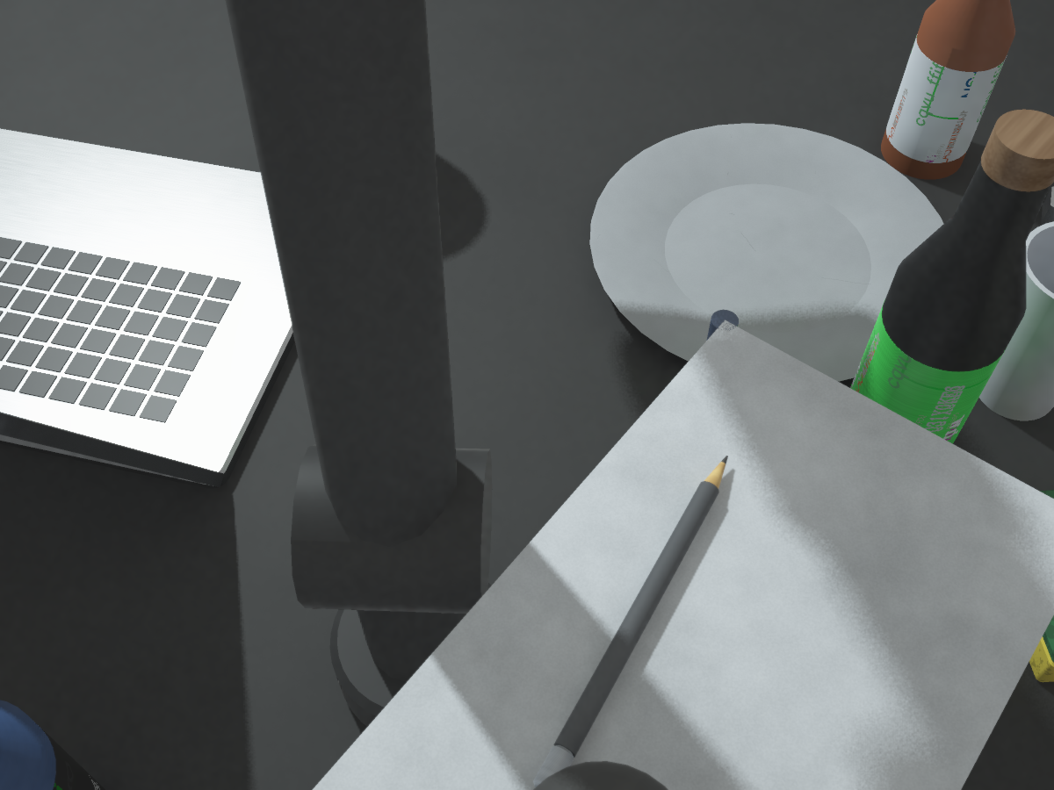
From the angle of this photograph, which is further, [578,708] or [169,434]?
[169,434]

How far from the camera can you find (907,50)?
839mm

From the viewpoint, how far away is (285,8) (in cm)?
25.5

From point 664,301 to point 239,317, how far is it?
26.2 cm

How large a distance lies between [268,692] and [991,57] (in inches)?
22.24

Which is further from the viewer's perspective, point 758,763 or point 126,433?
point 126,433

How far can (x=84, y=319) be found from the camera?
66.2 cm

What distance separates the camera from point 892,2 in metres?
0.877

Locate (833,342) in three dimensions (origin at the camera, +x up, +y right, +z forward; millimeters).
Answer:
(31, 184, 653)

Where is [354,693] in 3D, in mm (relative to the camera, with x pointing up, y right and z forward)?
(-138, -80, 500)

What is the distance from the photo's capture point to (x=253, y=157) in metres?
0.769

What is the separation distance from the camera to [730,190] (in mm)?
741

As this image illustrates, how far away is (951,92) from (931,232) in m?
0.089

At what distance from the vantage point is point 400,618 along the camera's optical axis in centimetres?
44.4

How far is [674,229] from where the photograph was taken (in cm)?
71.9

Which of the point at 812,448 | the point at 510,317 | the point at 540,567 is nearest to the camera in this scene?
the point at 540,567

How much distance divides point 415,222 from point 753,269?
0.428 m
